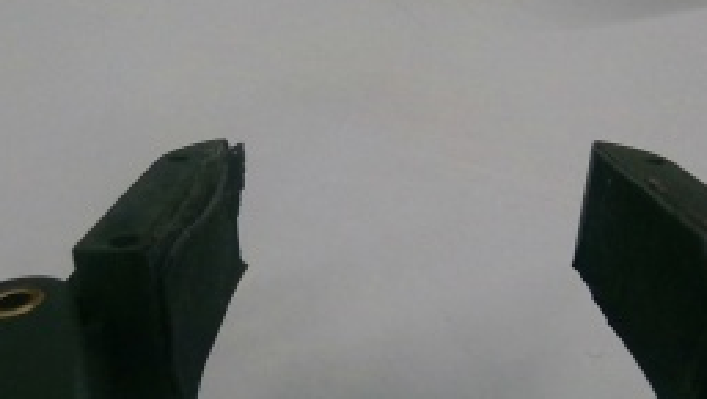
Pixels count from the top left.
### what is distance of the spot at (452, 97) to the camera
0.230 m

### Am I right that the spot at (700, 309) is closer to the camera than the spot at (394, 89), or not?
yes

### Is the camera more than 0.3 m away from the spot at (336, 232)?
no

